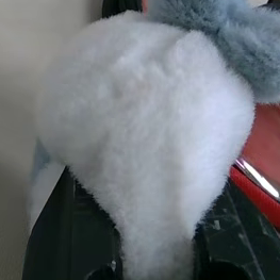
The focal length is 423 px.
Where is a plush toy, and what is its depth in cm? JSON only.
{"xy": [149, 123], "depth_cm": 6.6}
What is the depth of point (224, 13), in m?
0.07
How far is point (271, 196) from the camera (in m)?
0.19
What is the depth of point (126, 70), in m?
0.07
